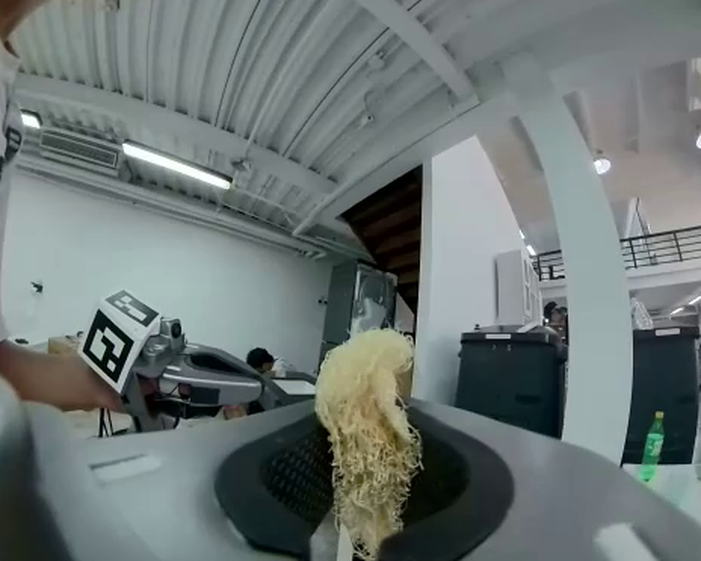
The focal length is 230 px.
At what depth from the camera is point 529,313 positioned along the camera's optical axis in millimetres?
1815

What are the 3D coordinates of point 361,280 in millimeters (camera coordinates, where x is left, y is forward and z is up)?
(-109, 2207, 1)

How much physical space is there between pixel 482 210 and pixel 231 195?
325.4cm

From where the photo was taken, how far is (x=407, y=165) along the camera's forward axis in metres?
1.766

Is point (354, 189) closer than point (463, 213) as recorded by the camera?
No

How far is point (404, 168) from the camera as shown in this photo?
180.8cm

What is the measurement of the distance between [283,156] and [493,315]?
8.569 feet

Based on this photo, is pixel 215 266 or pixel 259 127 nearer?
pixel 259 127

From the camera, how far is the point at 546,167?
0.696 m

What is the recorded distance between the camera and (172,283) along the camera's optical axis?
2.834m

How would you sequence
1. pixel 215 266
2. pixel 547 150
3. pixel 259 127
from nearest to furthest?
1. pixel 547 150
2. pixel 259 127
3. pixel 215 266

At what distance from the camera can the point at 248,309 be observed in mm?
3369

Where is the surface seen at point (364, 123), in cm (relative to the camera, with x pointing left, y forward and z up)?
(-9.2, 160.6, 124.2)

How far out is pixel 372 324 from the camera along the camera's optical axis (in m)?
2.168

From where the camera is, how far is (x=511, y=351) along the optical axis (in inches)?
36.88

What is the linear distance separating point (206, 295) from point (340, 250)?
2134 mm

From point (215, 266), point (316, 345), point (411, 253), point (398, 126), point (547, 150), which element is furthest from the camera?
point (316, 345)

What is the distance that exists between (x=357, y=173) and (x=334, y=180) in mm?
500

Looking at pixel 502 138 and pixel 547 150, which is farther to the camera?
pixel 502 138

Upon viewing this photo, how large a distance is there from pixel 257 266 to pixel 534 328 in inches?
141.29

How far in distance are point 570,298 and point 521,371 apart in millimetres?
498

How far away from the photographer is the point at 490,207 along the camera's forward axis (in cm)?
227.5

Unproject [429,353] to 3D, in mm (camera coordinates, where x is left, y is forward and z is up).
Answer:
(-472, 1274, -436)
